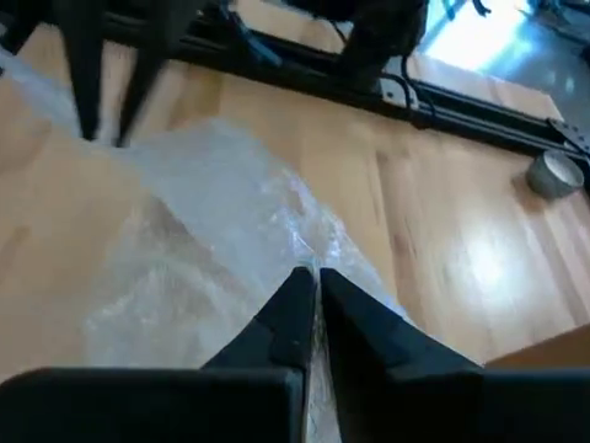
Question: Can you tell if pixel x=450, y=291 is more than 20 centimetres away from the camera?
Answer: Yes.

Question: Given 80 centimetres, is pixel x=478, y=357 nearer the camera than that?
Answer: Yes.

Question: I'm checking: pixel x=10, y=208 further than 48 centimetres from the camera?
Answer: No.

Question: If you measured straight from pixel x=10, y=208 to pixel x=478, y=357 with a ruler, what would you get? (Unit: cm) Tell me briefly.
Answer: Roughly 38.7 centimetres.

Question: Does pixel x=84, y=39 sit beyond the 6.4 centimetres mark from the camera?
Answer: Yes.

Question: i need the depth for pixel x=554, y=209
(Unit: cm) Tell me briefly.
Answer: It's 51.2 centimetres away.

